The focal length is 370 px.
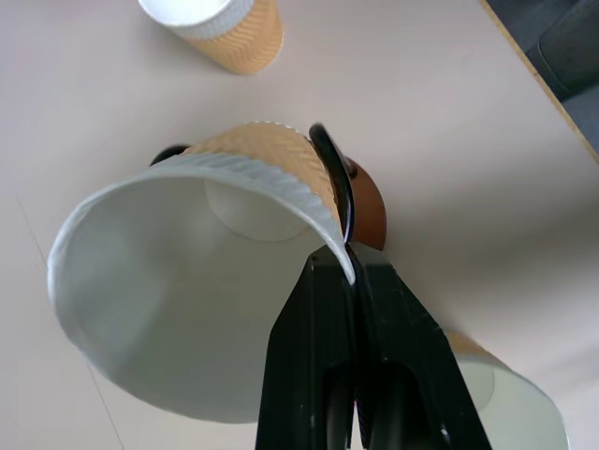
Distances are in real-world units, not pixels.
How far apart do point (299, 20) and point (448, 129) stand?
0.134m

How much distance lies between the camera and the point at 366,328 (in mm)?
64

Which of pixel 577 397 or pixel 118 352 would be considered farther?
pixel 577 397

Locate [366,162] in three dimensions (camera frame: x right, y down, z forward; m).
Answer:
(0.046, -0.044, 0.258)

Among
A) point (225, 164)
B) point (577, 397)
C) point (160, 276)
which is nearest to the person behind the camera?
point (225, 164)

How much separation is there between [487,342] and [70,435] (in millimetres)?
342

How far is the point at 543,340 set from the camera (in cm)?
23.3

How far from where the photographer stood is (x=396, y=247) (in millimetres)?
254

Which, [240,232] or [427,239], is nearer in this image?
[240,232]

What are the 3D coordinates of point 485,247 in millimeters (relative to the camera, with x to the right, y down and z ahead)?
(122, 14, 241)

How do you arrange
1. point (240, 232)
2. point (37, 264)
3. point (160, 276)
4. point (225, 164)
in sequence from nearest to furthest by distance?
point (225, 164) < point (160, 276) < point (240, 232) < point (37, 264)

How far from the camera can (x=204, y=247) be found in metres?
0.153

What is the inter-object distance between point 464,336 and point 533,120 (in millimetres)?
146

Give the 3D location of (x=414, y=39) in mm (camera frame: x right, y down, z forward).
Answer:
(79, -129, 253)

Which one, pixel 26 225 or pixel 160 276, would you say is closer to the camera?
pixel 160 276

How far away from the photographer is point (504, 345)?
239 mm

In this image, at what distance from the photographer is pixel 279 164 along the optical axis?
8.6cm

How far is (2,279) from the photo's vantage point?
12.98 inches

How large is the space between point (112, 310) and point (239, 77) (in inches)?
8.87

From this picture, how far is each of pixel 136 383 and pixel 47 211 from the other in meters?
0.293

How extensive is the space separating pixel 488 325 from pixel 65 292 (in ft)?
0.795

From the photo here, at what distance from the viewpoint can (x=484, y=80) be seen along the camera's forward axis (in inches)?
9.60

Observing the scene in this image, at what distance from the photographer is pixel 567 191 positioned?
231 mm
